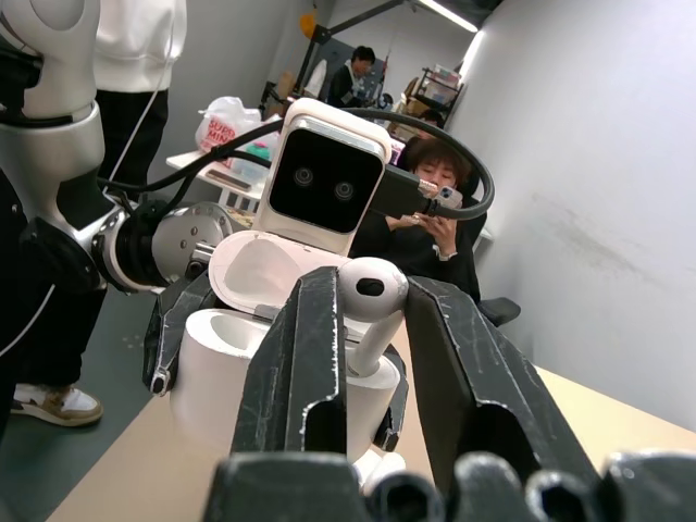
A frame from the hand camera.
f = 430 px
foreground pick, point (82,210) vs point (212,406)	point (212,406)
point (555,432) depth (from camera)	6 cm
camera depth of point (275,165)	16 cm
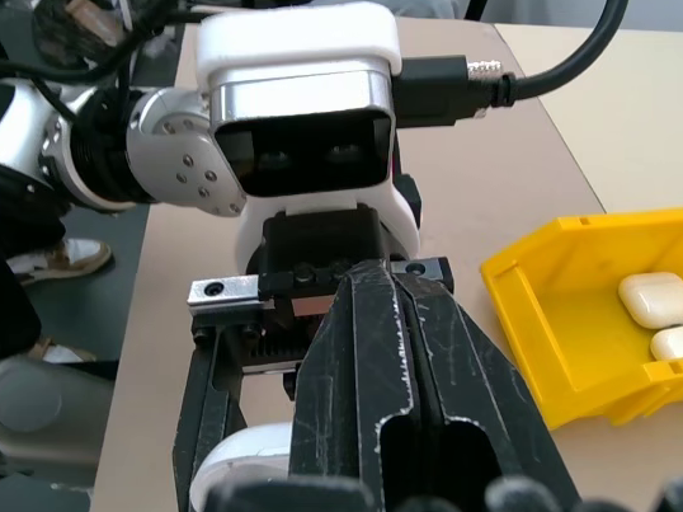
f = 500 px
foreground pick, point (608,395) vs point (301,313)	point (301,313)
point (608,393) depth (from camera)	25 cm
camera depth of point (24,423)	38 cm
